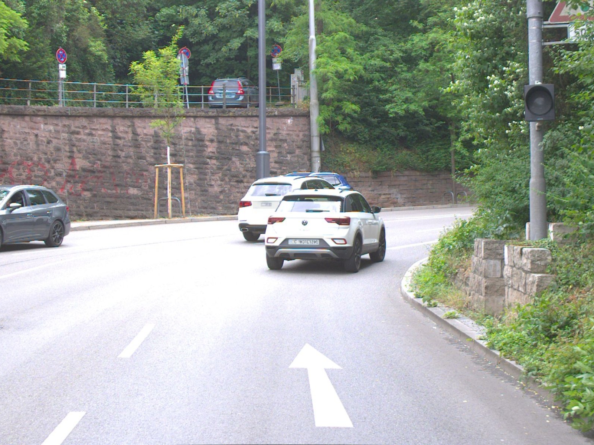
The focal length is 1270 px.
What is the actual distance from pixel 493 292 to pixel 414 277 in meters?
7.79

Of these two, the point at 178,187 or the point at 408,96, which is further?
the point at 408,96

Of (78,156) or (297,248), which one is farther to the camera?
(78,156)

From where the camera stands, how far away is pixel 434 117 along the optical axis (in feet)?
177

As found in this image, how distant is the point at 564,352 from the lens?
9375 millimetres

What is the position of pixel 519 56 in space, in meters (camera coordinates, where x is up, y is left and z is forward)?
(2.72, -3.66, 21.02)

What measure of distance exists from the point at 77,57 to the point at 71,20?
9.13 ft

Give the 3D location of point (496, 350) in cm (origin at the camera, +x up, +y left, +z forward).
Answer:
(-124, -194, 1246)

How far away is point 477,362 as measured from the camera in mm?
12491

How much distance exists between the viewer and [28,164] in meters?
40.2

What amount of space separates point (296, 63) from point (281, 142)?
15.5 metres

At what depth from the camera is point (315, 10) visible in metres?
60.9

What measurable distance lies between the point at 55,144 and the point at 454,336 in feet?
93.2

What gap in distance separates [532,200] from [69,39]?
3769cm

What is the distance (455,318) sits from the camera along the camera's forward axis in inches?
613

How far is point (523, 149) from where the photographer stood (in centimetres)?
2108

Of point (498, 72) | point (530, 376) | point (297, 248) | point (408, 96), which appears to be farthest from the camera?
point (408, 96)

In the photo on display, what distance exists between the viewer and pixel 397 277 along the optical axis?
77.4ft

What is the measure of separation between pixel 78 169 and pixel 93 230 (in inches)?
257

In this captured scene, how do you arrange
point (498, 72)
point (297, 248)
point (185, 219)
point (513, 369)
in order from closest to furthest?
point (513, 369) < point (498, 72) < point (297, 248) < point (185, 219)

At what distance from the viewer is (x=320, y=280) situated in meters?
22.9

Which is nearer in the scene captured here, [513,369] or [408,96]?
[513,369]

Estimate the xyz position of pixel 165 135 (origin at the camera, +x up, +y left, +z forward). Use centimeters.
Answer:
(312, 473, 4548)
